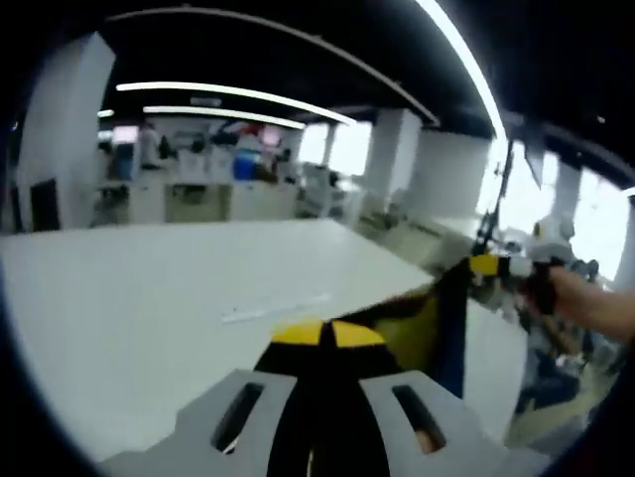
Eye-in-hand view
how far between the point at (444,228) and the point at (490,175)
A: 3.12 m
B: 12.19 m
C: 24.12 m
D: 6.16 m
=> A
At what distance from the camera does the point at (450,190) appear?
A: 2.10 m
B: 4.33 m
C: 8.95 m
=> B
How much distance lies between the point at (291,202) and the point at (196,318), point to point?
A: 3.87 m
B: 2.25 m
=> B
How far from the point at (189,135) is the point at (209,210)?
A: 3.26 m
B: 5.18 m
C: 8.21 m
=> B
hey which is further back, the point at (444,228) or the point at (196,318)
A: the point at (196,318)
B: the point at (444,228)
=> B
